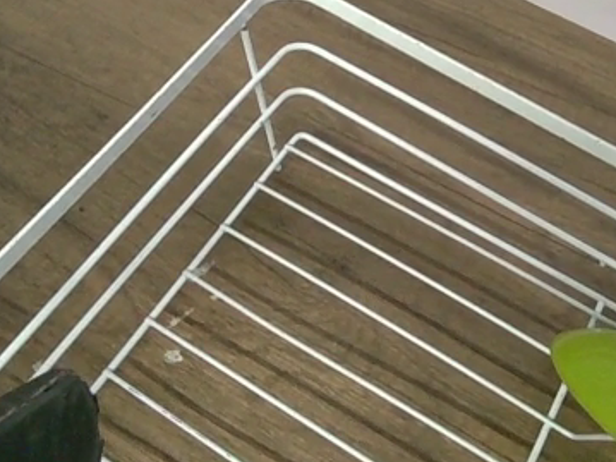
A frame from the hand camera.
How far off is the spot at pixel (174, 170) from the spot at pixel (199, 330)? Answer in inches. Use a full sentence. Answer: The 3D distance between the spot at pixel (199, 330) and the spot at pixel (174, 170) comes to 3.6 inches.
Give me the depth of the spot at pixel (543, 370). Answer in inches. Use a full sentence. Answer: The camera sees the spot at pixel (543, 370) at a depth of 13.7 inches.
How far back from the lens is the spot at pixel (199, 330)? Answer in inches. Use a full sentence. Answer: The distance from the camera to the spot at pixel (199, 330) is 14.1 inches.
